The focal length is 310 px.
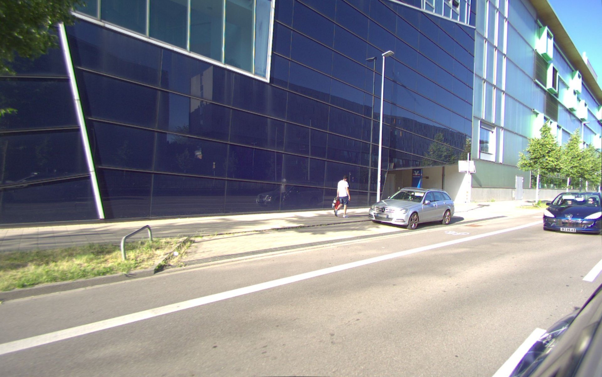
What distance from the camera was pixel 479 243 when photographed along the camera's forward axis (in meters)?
8.56

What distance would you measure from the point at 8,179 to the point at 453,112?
85.4ft

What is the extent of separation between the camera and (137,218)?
33.1 feet

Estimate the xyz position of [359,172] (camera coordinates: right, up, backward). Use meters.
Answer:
(3.49, 0.65, -17.29)

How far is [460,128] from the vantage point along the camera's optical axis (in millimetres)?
25326

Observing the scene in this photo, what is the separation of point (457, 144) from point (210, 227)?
22526 mm

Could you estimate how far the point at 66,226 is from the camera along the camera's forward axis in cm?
862

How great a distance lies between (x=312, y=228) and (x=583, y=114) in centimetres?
7436

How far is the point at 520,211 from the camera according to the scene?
1954 cm

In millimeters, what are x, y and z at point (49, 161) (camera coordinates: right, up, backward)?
(-6898, 638, -8671)

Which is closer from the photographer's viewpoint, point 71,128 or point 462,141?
point 71,128

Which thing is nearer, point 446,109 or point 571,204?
point 571,204

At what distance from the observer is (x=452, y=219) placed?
47.5 feet

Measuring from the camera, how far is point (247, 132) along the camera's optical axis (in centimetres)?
1261

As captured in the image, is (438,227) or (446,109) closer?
(438,227)

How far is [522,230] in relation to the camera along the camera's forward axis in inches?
444

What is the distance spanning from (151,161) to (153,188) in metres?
0.87

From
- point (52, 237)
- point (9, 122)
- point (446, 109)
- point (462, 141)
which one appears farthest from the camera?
point (462, 141)

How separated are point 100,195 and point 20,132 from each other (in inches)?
96.4

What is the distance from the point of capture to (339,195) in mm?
13518

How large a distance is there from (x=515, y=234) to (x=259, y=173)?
941cm

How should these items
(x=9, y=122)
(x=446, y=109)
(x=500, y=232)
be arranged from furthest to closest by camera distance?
(x=446, y=109) → (x=500, y=232) → (x=9, y=122)

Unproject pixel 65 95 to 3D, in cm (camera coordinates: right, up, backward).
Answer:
(-659, 244, -886)
